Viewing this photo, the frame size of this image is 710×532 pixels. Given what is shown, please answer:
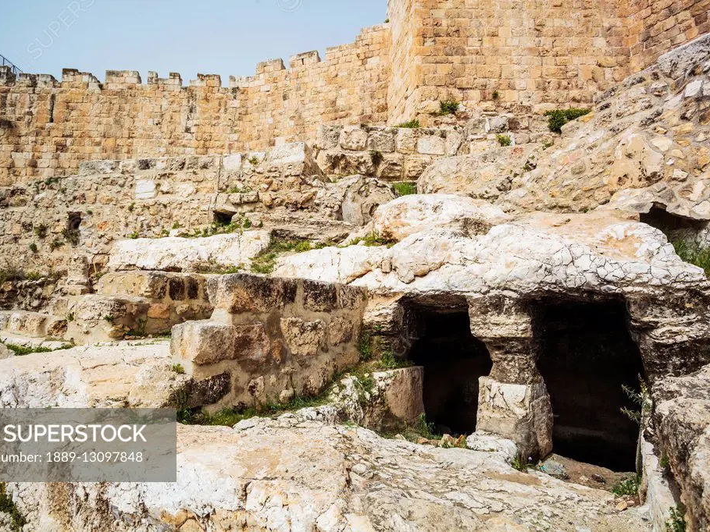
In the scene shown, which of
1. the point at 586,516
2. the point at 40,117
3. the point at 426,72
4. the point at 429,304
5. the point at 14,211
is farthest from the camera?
the point at 40,117

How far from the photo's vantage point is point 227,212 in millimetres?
6500

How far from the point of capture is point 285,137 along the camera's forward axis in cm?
1442

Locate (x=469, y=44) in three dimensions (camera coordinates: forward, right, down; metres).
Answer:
(10.35, 2.64, -5.14)

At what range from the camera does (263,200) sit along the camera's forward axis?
648 centimetres

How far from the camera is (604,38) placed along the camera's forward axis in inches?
424

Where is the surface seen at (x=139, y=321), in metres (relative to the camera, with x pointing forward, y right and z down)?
(3.95, -1.93, 0.50)

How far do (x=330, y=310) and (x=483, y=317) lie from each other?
1.23 metres

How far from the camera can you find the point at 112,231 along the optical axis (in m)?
7.07

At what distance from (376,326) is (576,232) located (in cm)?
186

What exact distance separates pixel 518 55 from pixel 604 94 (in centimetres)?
409

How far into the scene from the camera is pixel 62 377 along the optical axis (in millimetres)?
2736

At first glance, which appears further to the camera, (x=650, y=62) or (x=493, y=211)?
(x=650, y=62)

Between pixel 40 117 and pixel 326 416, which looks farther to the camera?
pixel 40 117

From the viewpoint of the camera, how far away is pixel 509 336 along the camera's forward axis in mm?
3484

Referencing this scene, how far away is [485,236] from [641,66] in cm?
967

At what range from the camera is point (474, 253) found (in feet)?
12.7

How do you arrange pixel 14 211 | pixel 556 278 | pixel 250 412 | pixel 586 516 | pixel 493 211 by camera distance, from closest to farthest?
pixel 586 516 → pixel 250 412 → pixel 556 278 → pixel 493 211 → pixel 14 211

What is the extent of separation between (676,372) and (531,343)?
94 cm

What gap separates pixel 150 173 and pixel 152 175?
6 cm

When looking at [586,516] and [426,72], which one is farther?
[426,72]

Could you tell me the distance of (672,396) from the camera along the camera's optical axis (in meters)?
2.45

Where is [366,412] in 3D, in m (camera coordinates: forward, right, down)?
(3.47, 0.09, 1.14)
